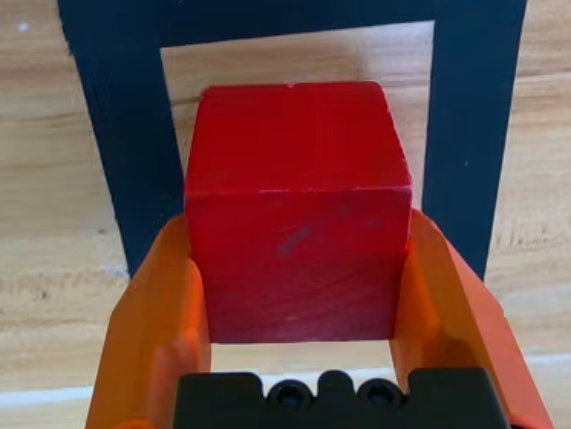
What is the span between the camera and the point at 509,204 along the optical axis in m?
0.16

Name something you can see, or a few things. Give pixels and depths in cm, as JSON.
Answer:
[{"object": "small bright red matte cube", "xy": [299, 210], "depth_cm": 10.4}]

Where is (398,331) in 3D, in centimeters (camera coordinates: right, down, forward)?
(2.2, 2.3, 12.0)

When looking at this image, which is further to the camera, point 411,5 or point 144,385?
point 411,5

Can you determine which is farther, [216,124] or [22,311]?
[22,311]

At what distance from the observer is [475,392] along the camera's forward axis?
2.96 inches

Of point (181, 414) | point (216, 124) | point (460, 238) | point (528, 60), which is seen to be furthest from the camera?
point (460, 238)

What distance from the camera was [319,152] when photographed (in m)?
0.11

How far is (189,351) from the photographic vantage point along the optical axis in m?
0.10

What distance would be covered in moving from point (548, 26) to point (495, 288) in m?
0.08

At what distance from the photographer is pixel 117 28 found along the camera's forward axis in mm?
132

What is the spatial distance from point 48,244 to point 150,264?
64 millimetres

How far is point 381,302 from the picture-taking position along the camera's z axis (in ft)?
0.39

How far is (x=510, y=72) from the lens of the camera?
0.14 metres

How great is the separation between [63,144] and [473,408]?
0.375ft

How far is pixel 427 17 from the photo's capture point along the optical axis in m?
0.14

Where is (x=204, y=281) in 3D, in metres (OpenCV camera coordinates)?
(-0.015, 0.013, 0.114)

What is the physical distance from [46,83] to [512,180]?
0.12 meters
